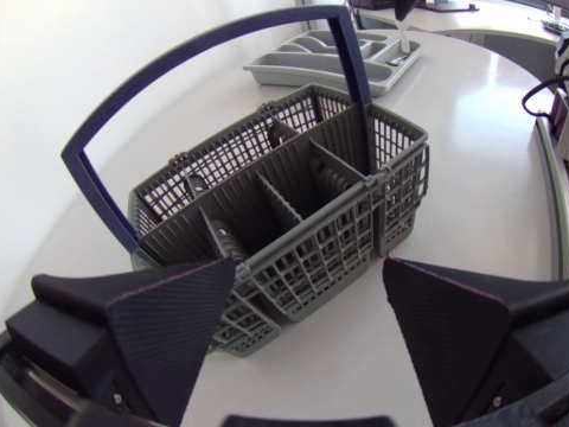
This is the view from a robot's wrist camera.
Okay, how far behind the surface at 321,231 does the surface at 185,249 sit? 4.2 centimeters
distance from the surface at 135,10 to the surface at 309,262? 81.0 centimeters
depth from camera for the surface at 192,225 19.7 centimeters
Quick one: the surface at 123,37 nearer the lens than the surface at 309,262? Reply YES or NO. NO
the depth at the surface at 281,109? 25.5 centimeters
Quick sanity check: the surface at 135,10 more than 100 centimeters out from the camera? Reply YES or NO. NO
How far is the surface at 185,249 to the surface at 123,37? 69.5 centimeters
